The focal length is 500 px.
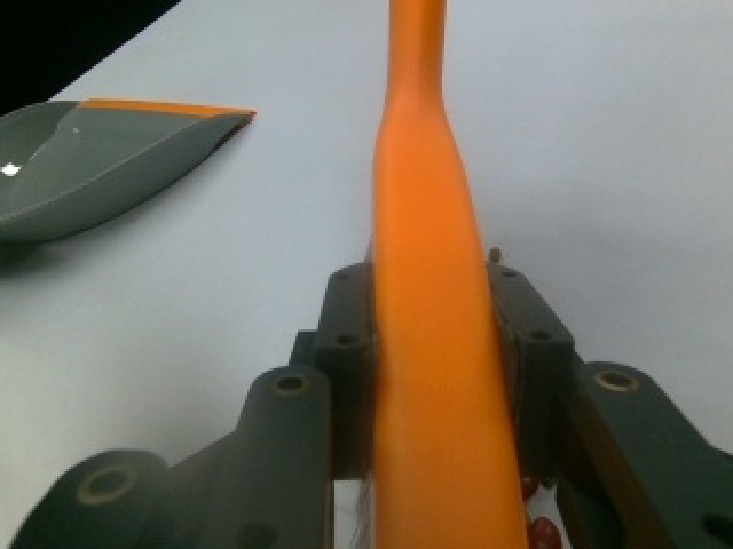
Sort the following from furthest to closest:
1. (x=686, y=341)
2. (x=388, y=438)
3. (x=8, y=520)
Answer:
(x=8, y=520)
(x=686, y=341)
(x=388, y=438)

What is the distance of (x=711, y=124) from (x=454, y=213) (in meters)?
0.151

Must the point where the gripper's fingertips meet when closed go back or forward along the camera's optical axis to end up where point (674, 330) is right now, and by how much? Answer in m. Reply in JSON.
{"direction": "forward", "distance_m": 0.026}

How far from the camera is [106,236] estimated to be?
0.853 feet

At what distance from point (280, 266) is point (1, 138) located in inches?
10.46

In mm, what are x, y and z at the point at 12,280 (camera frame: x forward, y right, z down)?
(261, -183, 3)

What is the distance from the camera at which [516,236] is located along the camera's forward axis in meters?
0.178

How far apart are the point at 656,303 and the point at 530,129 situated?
10.0cm

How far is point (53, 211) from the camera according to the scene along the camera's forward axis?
242 mm

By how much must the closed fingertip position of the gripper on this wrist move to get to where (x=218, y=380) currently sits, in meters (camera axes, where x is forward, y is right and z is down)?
(0.064, -0.063, 0.031)

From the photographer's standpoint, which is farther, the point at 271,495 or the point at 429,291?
the point at 429,291

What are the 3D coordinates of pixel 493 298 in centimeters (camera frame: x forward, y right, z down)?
(9.0, 2.3, 0.4)

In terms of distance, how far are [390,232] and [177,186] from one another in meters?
0.210

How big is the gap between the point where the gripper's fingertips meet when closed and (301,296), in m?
0.087

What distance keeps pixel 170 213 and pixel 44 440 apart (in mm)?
118

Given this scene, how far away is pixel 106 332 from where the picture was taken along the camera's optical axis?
0.696 feet

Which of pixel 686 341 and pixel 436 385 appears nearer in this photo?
pixel 436 385

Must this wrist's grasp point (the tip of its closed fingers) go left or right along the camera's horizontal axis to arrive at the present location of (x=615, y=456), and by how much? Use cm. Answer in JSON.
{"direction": "right", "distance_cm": 1.7}

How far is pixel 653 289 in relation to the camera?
148mm

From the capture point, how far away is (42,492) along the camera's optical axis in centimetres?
17.0

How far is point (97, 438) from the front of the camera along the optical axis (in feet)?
0.582

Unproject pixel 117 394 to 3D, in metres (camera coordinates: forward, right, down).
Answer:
(0.188, -0.093, 0.045)

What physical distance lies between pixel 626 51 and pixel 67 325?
285 mm

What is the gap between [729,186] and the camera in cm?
16.4

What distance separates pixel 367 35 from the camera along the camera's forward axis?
1.059 ft

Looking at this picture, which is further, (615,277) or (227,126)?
(227,126)

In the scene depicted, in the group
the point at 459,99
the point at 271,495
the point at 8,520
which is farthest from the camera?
the point at 459,99
